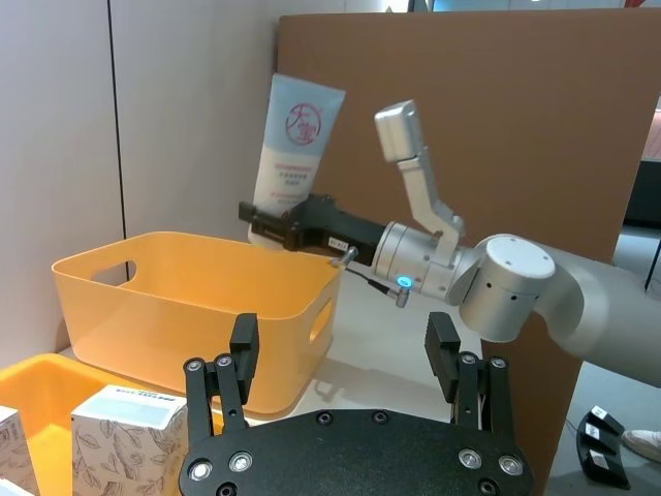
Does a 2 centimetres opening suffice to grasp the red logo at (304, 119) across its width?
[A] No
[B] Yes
[A] No
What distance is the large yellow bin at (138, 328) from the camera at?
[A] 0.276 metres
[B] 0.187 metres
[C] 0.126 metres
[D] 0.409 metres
[D] 0.409 metres
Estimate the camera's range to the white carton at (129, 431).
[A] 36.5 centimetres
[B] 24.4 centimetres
[B] 24.4 centimetres
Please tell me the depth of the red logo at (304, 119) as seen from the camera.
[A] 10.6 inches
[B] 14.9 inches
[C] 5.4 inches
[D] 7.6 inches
[B] 14.9 inches
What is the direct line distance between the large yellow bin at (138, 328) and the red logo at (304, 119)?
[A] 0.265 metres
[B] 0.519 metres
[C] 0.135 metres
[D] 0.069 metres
[A] 0.265 metres
